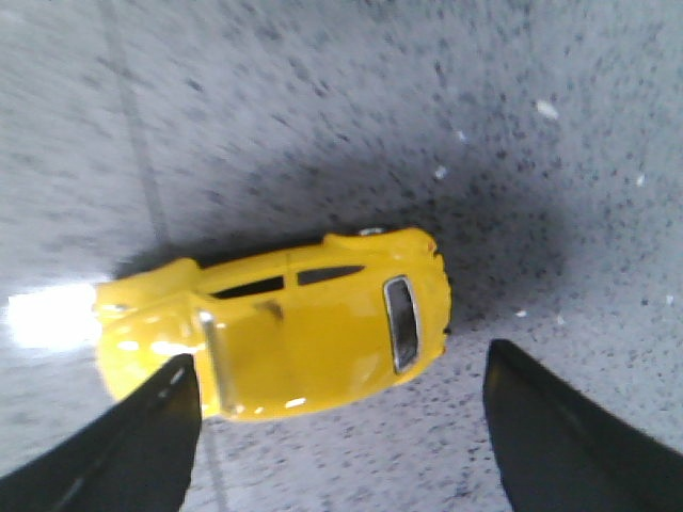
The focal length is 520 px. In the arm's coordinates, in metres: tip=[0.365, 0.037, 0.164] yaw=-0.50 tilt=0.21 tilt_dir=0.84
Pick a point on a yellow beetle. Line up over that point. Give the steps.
Yellow beetle: pixel (312, 328)
Spot straight below the gripper: (346, 350)
Gap right in the picture ~ -0.009 m
Gap up in the picture ~ 0.006 m
Picture right, in the arm's axes = (cos(yaw), sin(yaw)) = (cos(-0.50), sin(-0.50)) = (0.878, -0.479)
Picture up, in the arm's axes = (-sin(yaw), cos(yaw)) = (0.479, 0.878)
Move = gap right * picture right + gap up * picture up = -0.009 * (0.878, -0.479) + 0.006 * (0.479, 0.878) = (-0.005, 0.010) m
New position = tip + move = (0.365, 0.037) + (-0.005, 0.010) = (0.360, 0.047) m
Length of the move = sqrt((-0.005)**2 + 0.010**2) = 0.011 m
Lined up already (within 0.02 m)? 0.011 < 0.02, so yes
